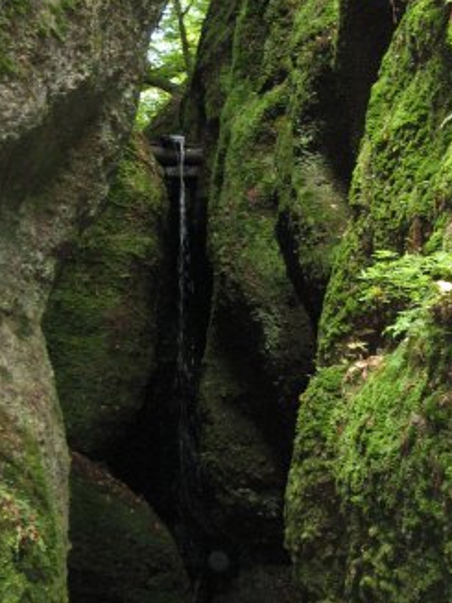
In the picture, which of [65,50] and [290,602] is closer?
[65,50]

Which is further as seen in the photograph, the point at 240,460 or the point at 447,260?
the point at 240,460

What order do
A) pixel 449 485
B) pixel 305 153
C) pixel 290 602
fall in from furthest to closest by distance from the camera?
pixel 290 602 > pixel 305 153 > pixel 449 485

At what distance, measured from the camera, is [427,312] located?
4.83 meters

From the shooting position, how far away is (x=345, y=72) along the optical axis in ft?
27.4

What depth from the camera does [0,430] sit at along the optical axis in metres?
6.27

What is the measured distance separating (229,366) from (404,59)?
205 inches

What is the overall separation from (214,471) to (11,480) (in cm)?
479

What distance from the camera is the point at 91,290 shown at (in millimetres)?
11078

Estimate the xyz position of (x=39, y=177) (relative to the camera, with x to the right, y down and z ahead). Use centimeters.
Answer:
(-148, -99, 742)

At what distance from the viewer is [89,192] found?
7.87m

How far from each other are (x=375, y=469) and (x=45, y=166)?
12.5 ft

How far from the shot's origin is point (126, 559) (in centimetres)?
964

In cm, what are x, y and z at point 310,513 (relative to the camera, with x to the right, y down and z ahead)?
(56, 140, 612)

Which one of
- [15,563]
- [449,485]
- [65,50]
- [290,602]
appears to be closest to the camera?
[449,485]

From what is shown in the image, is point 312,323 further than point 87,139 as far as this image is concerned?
Yes

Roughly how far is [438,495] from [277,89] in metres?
6.57

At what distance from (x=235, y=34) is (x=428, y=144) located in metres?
6.47

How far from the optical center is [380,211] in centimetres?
604

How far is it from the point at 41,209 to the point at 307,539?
337 centimetres

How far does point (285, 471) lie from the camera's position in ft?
33.7

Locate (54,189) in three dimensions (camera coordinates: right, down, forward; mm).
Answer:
(-1407, -928, 7641)

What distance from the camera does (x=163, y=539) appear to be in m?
9.97
